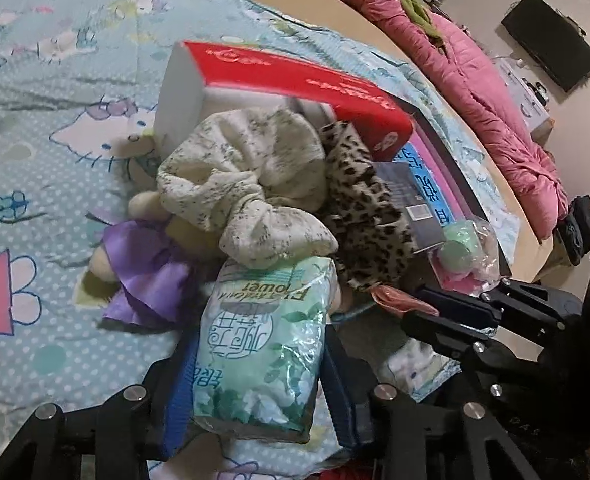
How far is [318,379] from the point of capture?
100 millimetres

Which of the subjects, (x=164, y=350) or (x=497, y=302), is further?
(x=497, y=302)

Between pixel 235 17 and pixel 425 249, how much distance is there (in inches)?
16.94

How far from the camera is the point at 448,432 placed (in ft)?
0.212

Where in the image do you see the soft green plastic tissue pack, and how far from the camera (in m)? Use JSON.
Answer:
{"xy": [264, 345], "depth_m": 0.099}

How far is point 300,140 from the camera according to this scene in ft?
0.505

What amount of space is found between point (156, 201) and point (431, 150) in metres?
0.434

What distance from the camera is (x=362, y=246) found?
0.175 meters

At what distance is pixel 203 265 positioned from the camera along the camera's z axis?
0.497 ft

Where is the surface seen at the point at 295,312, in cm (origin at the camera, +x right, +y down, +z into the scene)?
(0.0, 2.6, 10.7)

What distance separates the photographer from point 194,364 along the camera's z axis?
98mm

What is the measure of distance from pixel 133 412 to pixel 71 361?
0.077 metres

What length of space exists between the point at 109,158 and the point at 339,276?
168mm

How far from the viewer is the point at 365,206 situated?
0.516 ft

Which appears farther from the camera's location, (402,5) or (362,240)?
(402,5)

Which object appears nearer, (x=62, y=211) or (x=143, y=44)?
(x=62, y=211)

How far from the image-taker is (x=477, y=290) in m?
0.316

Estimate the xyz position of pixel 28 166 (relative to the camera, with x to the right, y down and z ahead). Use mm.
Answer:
(-165, -50, 136)
